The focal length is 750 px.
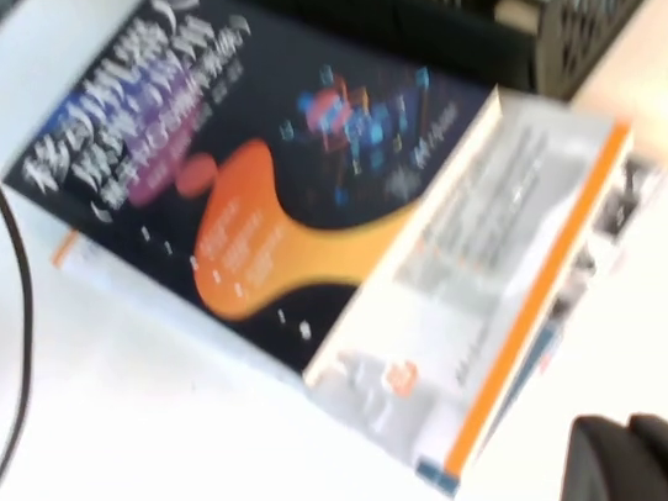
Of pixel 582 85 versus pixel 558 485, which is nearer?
pixel 558 485

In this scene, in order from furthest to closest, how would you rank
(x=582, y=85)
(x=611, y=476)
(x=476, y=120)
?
(x=582, y=85), (x=476, y=120), (x=611, y=476)

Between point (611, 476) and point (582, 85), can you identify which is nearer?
point (611, 476)

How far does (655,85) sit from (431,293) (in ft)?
0.584

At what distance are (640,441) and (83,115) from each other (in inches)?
15.71

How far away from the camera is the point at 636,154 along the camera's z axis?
0.373 m

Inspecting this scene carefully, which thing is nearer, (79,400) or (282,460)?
(282,460)

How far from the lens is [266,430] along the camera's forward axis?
1.297ft

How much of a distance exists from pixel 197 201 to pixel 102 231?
0.187ft

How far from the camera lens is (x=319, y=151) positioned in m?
0.382

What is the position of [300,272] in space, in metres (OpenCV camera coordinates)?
(-0.016, 0.010, 0.359)

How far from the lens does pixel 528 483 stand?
0.326 m

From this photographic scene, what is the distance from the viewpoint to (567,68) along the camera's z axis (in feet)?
1.290

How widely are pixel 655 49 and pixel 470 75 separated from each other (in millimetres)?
109

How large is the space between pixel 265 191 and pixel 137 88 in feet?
0.374

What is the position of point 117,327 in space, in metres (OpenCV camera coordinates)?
(-0.130, 0.046, 0.447)

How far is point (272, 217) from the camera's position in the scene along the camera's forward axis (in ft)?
1.229

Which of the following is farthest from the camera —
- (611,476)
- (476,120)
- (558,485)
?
(476,120)

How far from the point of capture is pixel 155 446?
0.410m

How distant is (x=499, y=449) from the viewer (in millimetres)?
335

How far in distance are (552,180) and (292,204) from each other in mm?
126

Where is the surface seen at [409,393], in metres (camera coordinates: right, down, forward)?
(0.035, 0.065, 0.340)

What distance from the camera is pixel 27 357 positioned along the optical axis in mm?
458
